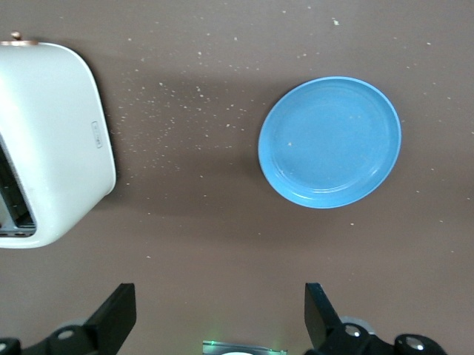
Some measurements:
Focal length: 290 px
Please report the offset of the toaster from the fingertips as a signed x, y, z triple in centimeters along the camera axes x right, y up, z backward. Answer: (-19.5, 7.8, -15.7)
